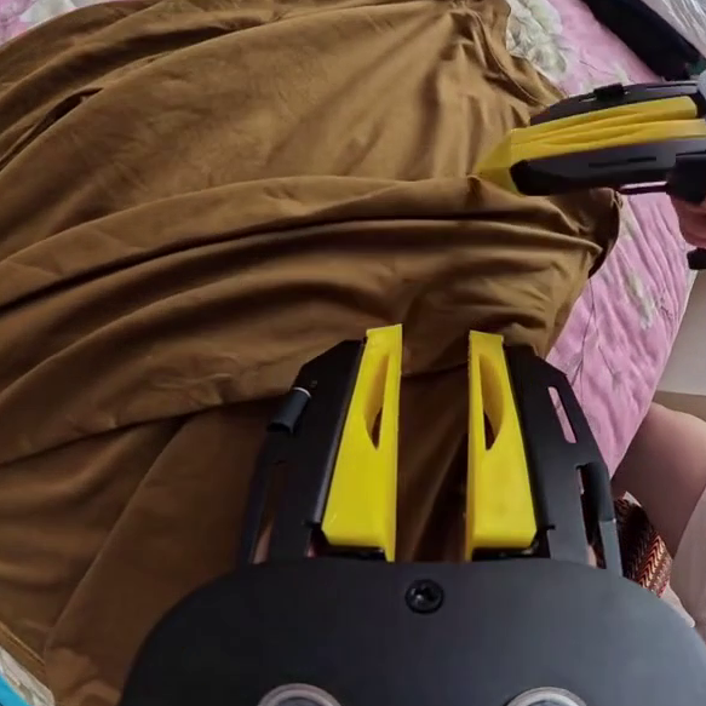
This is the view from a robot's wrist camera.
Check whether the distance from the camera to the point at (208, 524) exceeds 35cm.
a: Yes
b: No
b: No
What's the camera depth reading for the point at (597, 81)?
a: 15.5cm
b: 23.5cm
b: 23.5cm
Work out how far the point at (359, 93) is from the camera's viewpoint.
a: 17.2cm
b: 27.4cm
a: 17.2cm
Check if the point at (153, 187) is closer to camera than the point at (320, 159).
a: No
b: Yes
b: Yes
